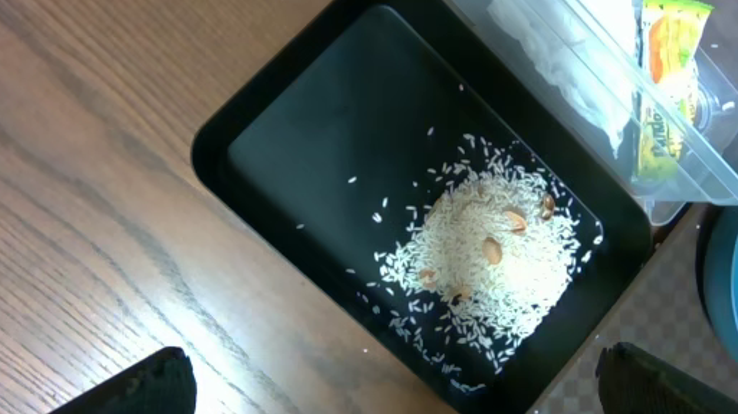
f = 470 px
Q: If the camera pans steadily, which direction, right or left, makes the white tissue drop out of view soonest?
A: left
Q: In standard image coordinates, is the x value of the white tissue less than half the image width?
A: no
